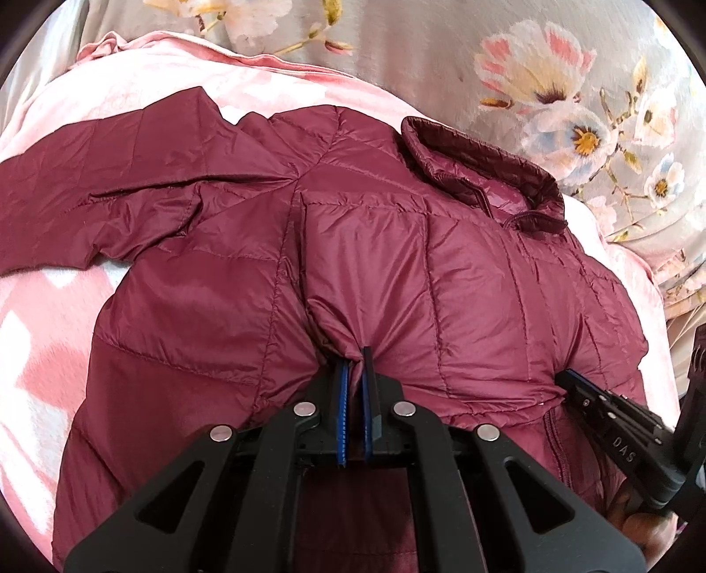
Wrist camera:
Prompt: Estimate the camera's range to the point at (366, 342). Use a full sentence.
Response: The camera is separated from the point at (366, 342) by 4 inches.

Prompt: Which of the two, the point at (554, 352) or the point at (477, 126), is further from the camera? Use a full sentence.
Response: Of the point at (554, 352) and the point at (477, 126), the one sitting further away is the point at (477, 126).

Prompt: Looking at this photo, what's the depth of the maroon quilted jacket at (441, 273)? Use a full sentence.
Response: The distance between the lens and the maroon quilted jacket at (441, 273) is 5 inches.

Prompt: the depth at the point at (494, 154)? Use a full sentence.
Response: The scene depth at the point at (494, 154) is 10 inches.

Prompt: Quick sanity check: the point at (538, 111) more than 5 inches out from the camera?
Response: Yes.

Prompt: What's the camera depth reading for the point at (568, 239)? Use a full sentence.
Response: The distance between the lens and the point at (568, 239) is 11 inches.

